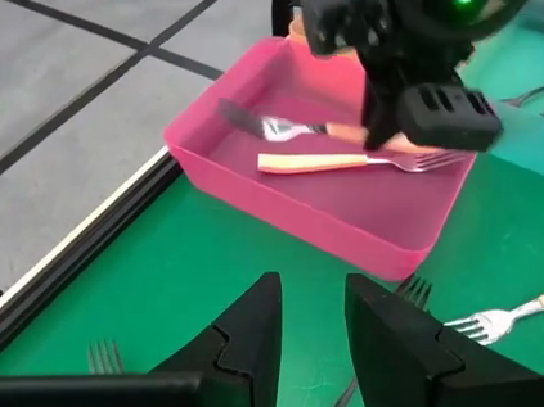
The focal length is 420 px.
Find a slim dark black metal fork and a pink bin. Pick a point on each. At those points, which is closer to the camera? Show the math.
Slim dark black metal fork: pixel (103, 352), depth ≈ 32.8 cm
Pink bin: pixel (365, 213), depth ≈ 39.5 cm
Depths: 32.8 < 39.5
Closer: slim dark black metal fork
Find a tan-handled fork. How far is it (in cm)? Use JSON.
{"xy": [485, 326], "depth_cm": 32.5}
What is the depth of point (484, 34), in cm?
23.3
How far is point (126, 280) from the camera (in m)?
0.37
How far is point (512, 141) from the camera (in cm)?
39.6
